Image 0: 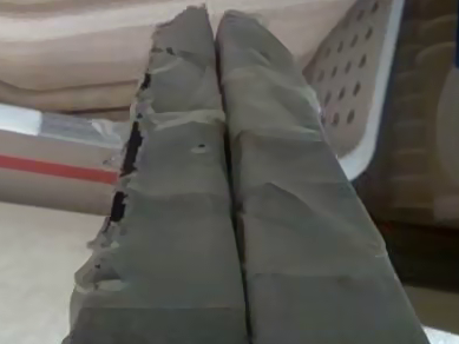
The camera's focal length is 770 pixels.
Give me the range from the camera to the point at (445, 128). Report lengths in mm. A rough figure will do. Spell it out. four hundred seventy-eight millimetres
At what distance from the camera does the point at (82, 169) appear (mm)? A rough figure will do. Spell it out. five hundred sixty-three millimetres
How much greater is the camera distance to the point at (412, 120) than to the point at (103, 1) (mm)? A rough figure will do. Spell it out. two hundred fifty-eight millimetres
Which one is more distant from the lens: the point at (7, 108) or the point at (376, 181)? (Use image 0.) the point at (376, 181)
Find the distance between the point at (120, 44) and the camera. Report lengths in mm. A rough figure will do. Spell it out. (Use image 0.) three hundred twenty-two millimetres
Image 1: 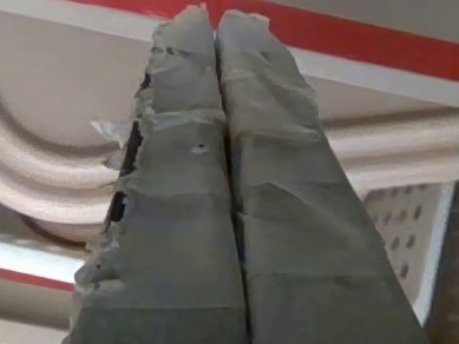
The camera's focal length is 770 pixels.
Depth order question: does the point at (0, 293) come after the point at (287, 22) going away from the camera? yes
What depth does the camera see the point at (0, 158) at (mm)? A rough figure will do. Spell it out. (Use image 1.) two hundred fifty-three millimetres
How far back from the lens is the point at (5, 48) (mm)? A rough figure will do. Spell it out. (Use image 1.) two hundred fifty-five millimetres
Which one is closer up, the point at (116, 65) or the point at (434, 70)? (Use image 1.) the point at (434, 70)
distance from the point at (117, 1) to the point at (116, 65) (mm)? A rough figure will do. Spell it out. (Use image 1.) ninety-seven millimetres
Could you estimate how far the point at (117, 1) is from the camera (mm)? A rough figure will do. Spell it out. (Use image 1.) one hundred sixty-five millimetres
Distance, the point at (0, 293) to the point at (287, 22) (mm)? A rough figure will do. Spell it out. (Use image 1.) four hundred thirty-five millimetres
